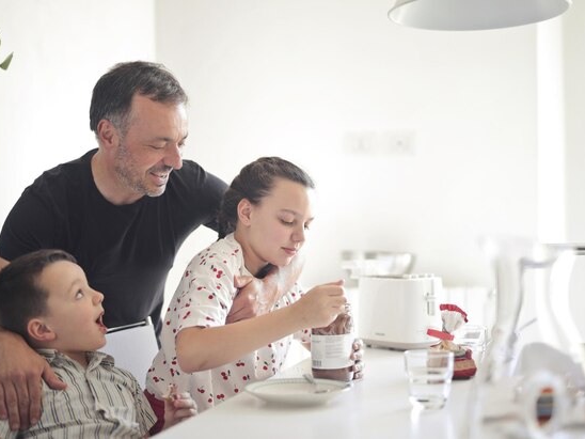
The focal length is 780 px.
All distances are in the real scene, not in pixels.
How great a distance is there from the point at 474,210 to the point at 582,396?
114 inches

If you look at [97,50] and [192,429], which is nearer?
[192,429]

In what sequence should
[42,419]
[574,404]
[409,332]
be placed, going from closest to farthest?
[574,404]
[42,419]
[409,332]

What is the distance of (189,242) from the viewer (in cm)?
399

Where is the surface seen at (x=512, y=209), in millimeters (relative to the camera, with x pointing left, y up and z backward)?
(-987, 43, -3494)

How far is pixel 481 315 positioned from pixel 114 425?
7.23ft

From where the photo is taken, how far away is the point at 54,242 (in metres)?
2.03

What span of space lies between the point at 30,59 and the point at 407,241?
6.19 feet

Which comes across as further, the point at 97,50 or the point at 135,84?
the point at 97,50

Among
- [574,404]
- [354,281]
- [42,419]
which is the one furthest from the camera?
[354,281]

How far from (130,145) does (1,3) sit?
0.78 metres

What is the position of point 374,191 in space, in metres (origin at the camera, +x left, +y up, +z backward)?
(-0.39, 0.13, -3.72)

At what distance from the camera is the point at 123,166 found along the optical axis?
2027 millimetres

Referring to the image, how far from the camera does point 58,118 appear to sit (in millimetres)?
2804

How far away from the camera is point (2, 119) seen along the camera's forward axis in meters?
2.40

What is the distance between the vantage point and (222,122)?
12.9ft

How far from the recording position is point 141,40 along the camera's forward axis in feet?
12.2

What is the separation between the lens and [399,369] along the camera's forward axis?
165cm

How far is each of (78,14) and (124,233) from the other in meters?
1.27

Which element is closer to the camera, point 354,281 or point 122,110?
point 122,110

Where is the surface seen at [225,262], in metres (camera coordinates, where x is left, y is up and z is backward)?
(0.14, -0.09, -1.62)

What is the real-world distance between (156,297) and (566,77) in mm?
2274

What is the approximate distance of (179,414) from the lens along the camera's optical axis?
1499mm
